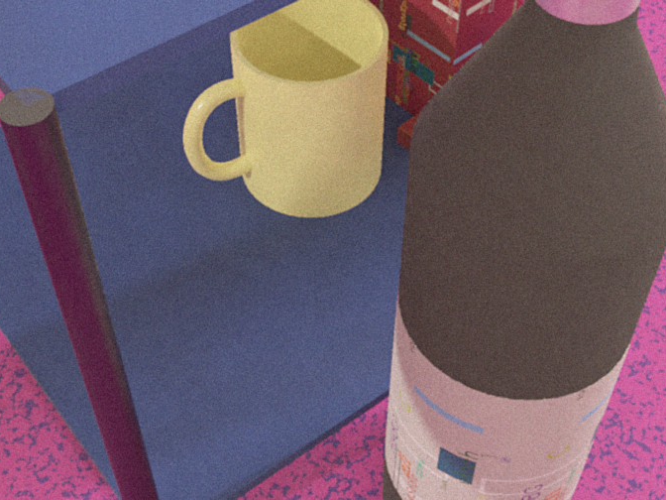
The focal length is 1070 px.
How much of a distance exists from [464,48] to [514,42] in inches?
12.69

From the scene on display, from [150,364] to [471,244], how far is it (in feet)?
0.916

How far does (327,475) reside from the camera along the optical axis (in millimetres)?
524

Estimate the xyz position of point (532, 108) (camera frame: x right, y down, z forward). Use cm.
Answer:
(5.6, -3.9, 29.8)

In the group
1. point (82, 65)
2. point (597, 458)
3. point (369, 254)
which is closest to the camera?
point (82, 65)

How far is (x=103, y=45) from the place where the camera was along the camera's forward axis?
0.976ft

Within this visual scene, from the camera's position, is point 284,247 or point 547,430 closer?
point 547,430

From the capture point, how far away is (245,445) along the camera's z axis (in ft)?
1.726

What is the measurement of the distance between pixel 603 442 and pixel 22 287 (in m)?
0.322

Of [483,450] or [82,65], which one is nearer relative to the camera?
[82,65]

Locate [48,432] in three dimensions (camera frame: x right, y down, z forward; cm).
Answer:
(-14.5, 9.2, 53.9)

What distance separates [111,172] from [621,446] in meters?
0.334

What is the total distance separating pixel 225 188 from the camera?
0.637m

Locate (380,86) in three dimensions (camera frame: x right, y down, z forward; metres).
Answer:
(0.026, -0.088, 0.578)

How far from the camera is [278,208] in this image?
2.045ft

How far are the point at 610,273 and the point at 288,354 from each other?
0.875 ft

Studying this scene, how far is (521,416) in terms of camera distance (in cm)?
38.0

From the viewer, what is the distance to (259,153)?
1.961ft

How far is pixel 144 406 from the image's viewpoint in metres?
0.540

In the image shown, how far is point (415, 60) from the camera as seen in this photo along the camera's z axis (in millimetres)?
644

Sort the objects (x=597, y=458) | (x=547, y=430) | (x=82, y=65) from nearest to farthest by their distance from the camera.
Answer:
(x=82, y=65)
(x=547, y=430)
(x=597, y=458)

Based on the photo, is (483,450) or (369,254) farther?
(369,254)

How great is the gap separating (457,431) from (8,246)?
320 mm
